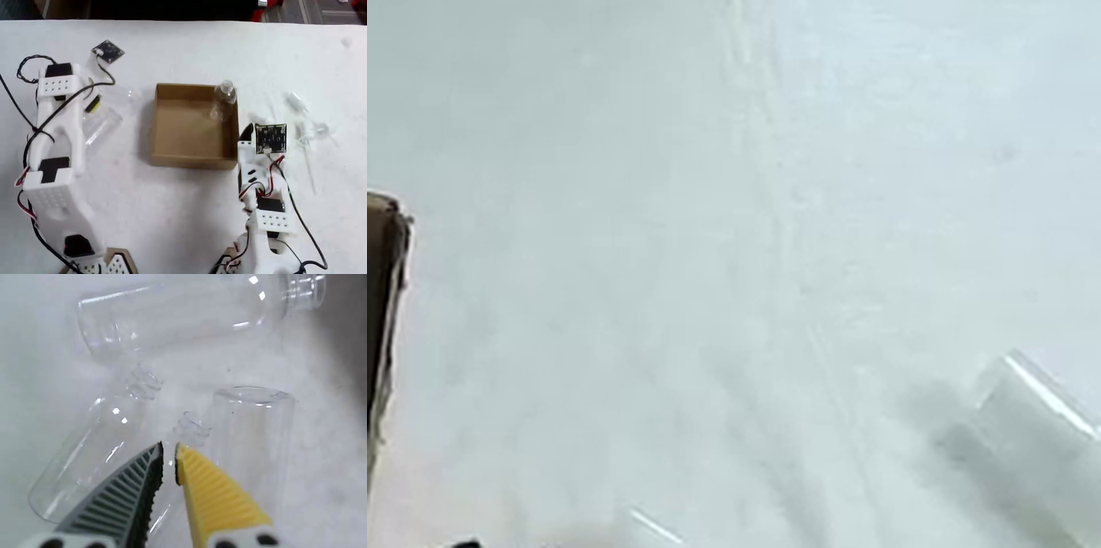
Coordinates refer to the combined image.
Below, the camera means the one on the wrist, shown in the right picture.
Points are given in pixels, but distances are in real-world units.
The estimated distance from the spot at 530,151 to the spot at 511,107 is 19 millimetres.
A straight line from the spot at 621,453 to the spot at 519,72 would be 131 millimetres long.
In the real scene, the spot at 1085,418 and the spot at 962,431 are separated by 28 millimetres, point to point.
